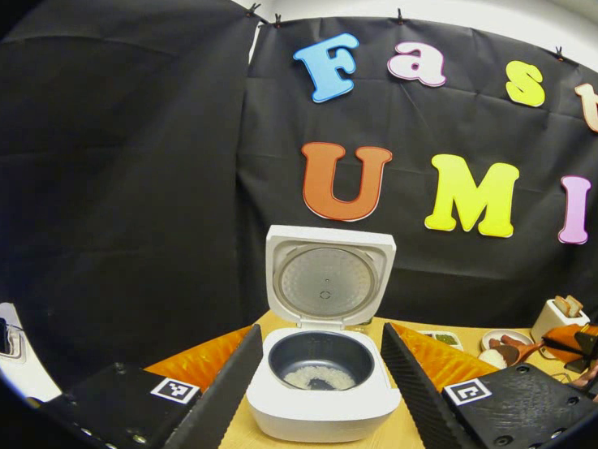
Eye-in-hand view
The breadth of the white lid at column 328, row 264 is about 21.9 cm.
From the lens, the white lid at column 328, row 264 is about 44.2 cm away.
